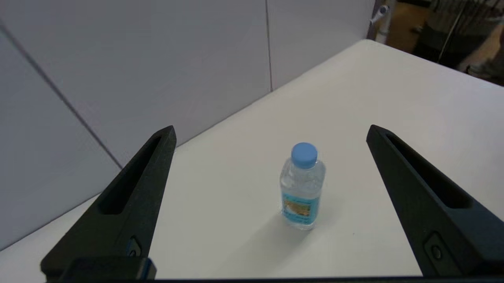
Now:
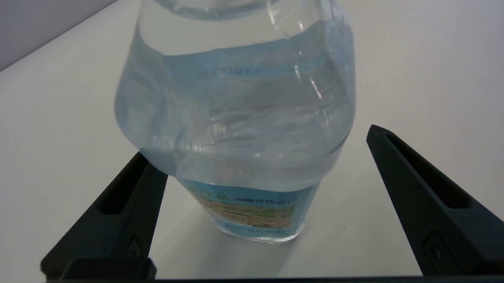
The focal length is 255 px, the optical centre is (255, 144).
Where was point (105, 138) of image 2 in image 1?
[240, 179]
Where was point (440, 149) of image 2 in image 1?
[381, 206]
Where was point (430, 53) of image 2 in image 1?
hidden
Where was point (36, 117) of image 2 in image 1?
[210, 165]
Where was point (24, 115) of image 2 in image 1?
[205, 163]
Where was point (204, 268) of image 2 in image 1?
[279, 234]
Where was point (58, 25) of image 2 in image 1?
[217, 122]
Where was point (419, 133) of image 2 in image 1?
[374, 198]
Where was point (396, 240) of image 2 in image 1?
[353, 237]
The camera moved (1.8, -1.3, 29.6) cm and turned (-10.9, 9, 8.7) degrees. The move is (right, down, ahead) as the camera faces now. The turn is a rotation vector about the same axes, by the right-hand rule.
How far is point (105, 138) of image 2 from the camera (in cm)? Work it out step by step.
In image 1: (240, 179)
Lens distortion: small
Corrected for the turn = (240, 179) rotated by (10.9, -9, -8.7) degrees = (201, 136)
Shift in x = 201 - 105 = 96 px
Pixels from centre = 201 - 255 = -54 px
Depth = (focal length * move right - pixels from centre * move ahead) / shift = (255 * 1.8 - (-54) * 29.6) / 96 = (459 - (-1598.4)) / 96 = 2057.4 / 96 = 21.4 cm
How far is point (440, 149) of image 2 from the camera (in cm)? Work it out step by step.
In image 1: (381, 206)
Lens distortion: small
Corrected for the turn = (381, 206) rotated by (10.9, -9, -8.7) degrees = (336, 139)
Shift in x = 336 - 440 = -104 px
Pixels from centre = 336 - 255 = 81 px
Depth = (focal length * move right - pixels from centre * move ahead) / shift = (255 * 1.8 - 81 * 29.6) / (-104) = (459 - 2397.6) / (-104) = -1938.6 / (-104) = 18.6 cm
